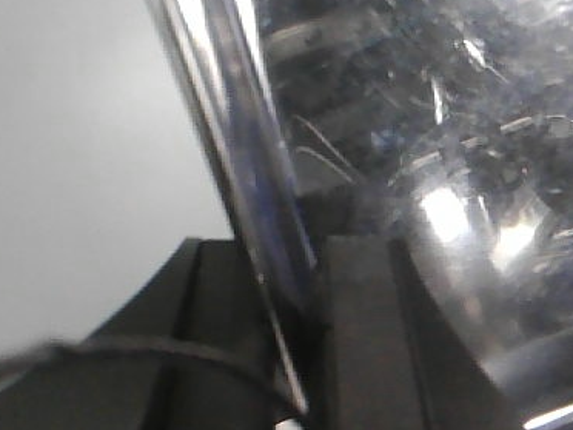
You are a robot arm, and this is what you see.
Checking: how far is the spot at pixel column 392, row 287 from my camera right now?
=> It's 10.0 centimeters away.
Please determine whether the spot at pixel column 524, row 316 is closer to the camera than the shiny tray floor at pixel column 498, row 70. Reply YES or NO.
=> NO
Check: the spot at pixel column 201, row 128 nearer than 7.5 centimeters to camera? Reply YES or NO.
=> NO
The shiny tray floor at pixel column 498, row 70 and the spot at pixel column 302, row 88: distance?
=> About 4.0 centimeters, straight-line.
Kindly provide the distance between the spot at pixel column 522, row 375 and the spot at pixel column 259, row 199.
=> Around 8.3 centimeters.
